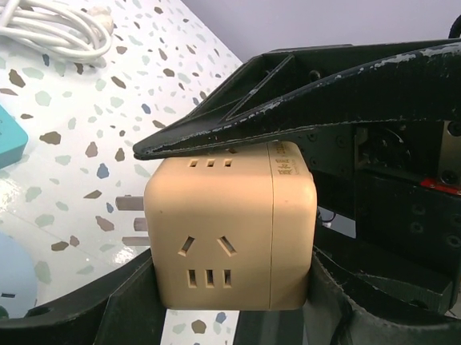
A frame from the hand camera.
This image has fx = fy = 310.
Taking the top-left corner as the origin, which would have the minimum y pixel coordinate, the plug at (231,213) or the teal power strip at (9,139)?
the teal power strip
Wiping the photo from its left edge toward its right edge, which gets reached sooner, the plug at (231,213) or the teal power strip at (9,139)?
the teal power strip
Making a collage where they overlap and the real depth order is kept, which of the teal power strip at (9,139) or the plug at (231,213) goes behind?
the teal power strip
Suppose this picture is shown in an ordinary, unmirrored preview. Does the plug at (231,213) appear on the left or right side of the teal power strip at (9,139)?
right
